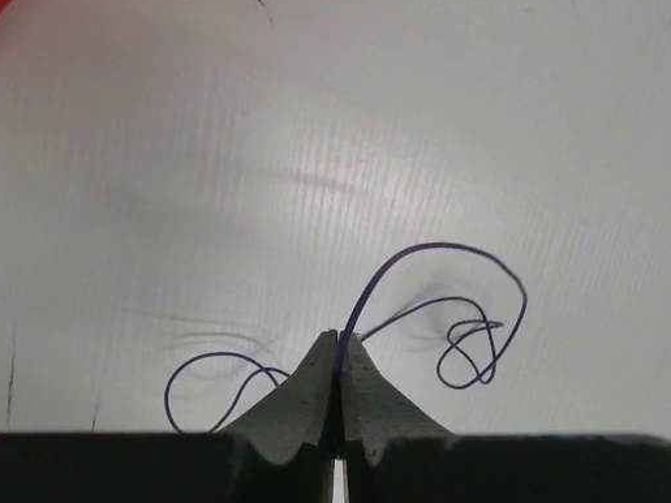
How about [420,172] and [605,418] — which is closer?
[420,172]

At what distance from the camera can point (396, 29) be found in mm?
255

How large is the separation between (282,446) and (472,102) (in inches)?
9.45

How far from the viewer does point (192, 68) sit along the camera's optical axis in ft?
0.79

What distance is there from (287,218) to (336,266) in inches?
1.46

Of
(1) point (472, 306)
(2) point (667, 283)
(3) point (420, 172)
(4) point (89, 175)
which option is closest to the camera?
(4) point (89, 175)

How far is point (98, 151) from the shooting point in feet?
0.79

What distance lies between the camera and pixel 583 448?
3.2cm

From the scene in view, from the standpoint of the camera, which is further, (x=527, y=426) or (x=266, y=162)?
(x=527, y=426)

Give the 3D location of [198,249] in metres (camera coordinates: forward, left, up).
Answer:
(0.258, 0.071, 0.001)

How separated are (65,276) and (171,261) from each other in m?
0.05

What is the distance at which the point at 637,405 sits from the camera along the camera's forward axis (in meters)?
0.33

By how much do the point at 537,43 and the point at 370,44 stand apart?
90 mm

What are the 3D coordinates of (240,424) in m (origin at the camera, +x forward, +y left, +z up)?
(0.079, 0.016, -0.028)

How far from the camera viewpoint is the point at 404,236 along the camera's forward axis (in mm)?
278

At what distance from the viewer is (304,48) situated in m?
0.25

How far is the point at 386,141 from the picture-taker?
26.5 centimetres
